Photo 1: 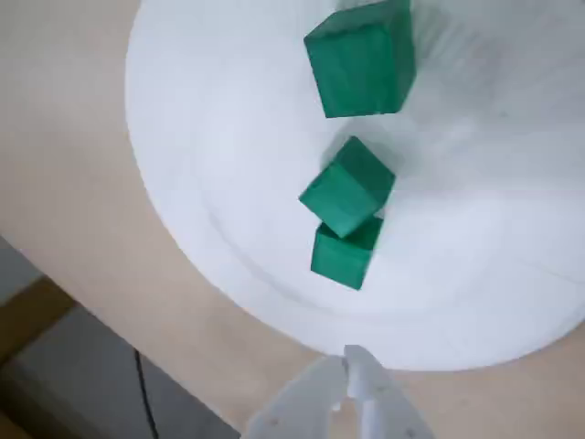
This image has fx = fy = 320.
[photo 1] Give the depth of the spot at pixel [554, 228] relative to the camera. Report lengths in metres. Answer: 0.099m.
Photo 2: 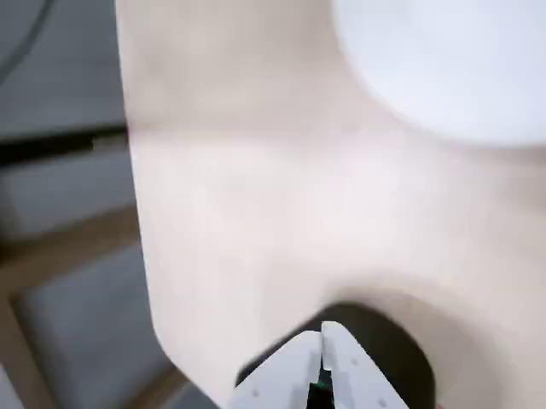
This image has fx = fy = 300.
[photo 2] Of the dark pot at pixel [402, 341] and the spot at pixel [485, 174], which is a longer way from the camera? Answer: The dark pot at pixel [402, 341].
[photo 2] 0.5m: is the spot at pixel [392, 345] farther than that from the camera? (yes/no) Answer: No.
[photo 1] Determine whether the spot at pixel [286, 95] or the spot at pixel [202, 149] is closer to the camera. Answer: The spot at pixel [286, 95].
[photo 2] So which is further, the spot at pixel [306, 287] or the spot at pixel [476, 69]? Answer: The spot at pixel [306, 287].
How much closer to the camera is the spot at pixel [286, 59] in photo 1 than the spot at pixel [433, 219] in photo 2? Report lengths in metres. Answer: 0.062m.
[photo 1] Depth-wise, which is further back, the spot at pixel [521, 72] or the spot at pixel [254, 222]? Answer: The spot at pixel [254, 222].
